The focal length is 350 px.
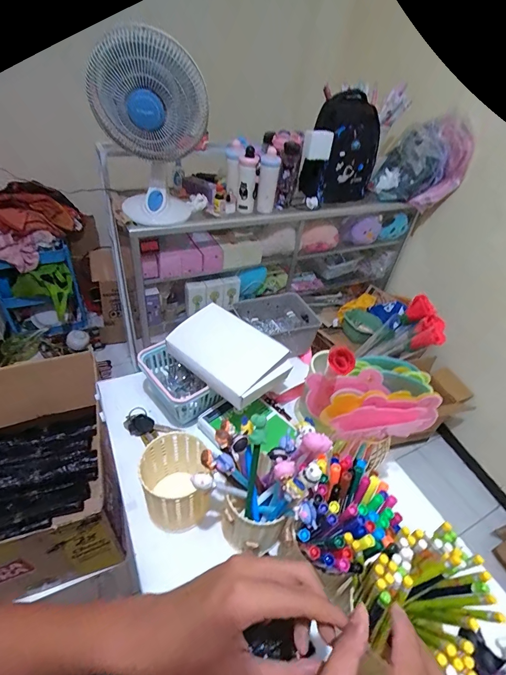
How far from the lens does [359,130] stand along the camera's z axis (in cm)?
147.9

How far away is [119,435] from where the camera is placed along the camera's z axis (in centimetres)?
53.7

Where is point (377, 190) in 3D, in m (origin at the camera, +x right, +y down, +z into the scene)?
(0.618, -0.726, 1.718)

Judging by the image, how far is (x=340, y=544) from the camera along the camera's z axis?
12.20 inches

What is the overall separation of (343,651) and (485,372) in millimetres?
2007

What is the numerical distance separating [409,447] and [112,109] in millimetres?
1936

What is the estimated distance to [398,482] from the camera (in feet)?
1.749

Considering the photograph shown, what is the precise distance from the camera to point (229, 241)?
1464mm

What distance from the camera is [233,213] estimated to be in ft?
4.520

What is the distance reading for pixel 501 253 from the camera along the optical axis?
1721mm

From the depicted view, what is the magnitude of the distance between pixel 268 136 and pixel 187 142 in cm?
40.3

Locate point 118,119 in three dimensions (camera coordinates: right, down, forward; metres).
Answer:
(-0.410, -0.666, 1.060)

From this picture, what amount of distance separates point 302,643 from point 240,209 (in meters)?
1.339

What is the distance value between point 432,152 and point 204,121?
1070 millimetres

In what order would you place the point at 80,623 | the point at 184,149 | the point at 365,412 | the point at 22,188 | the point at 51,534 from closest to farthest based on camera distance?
1. the point at 80,623
2. the point at 365,412
3. the point at 51,534
4. the point at 184,149
5. the point at 22,188

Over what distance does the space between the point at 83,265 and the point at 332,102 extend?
153.0cm

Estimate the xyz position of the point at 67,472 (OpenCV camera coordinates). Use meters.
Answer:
(-0.433, 0.314, 0.810)

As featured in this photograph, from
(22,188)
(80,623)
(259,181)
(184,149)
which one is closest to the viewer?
(80,623)

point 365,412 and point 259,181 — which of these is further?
point 259,181

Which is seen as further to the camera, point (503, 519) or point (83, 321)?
point (83, 321)

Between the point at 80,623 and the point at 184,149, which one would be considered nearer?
the point at 80,623

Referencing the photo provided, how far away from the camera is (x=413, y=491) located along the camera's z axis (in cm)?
53.1

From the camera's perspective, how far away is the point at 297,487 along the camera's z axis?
12.96 inches
